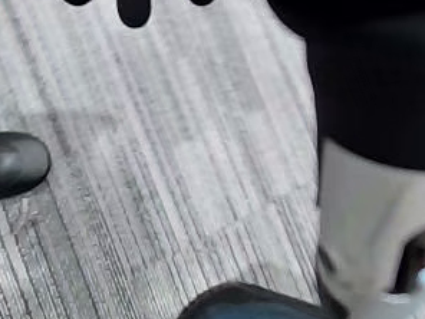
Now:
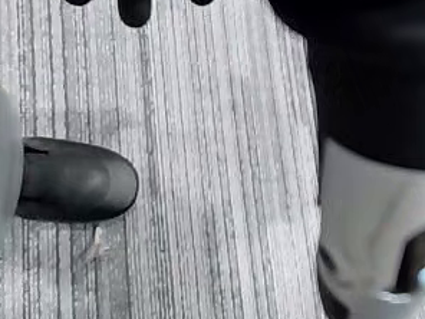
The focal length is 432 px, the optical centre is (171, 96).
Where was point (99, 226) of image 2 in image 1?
[27, 194]
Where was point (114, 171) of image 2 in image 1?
[24, 149]
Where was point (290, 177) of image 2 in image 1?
[182, 101]
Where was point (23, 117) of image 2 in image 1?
out of view
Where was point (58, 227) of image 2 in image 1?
out of view
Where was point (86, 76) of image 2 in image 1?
out of view
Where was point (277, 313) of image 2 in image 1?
[197, 213]
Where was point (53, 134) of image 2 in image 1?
out of view
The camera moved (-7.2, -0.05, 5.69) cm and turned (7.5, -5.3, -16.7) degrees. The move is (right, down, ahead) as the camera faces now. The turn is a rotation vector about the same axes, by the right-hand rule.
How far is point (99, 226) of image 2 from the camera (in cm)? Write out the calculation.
Same point in image 1: (27, 194)
Lens distortion: small
With the camera's turn undone = (27, 194) rotated by (-7.5, 5.3, 16.7) degrees = (36, 210)
Shift in x = 36 − 99 = -63 px
Pixels from centre = 36 − 171 = -135 px
Depth = (focal length × move right − pixels from centre × move ahead) / shift = (432 × (-7.2) − (-135) × 5.69) / (-63) = (-3110.4 − (-768.15)) / (-63) = -2342.25 / (-63) = 37.2 cm
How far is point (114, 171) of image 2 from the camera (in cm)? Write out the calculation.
Same point in image 1: (24, 149)
Lens distortion: small
With the camera's turn undone = (24, 149) rotated by (-7.5, 5.3, 16.7) degrees = (48, 166)
Shift in x = 48 − 114 = -66 px
Pixels from centre = 48 − 171 = -123 px
Depth = (focal length × move right − pixels from centre × move ahead) / shift = (432 × (-7.2) − (-123) × 5.69) / (-66) = (-3110.4 − (-699.87)) / (-66) = -2410.53 / (-66) = 36.5 cm
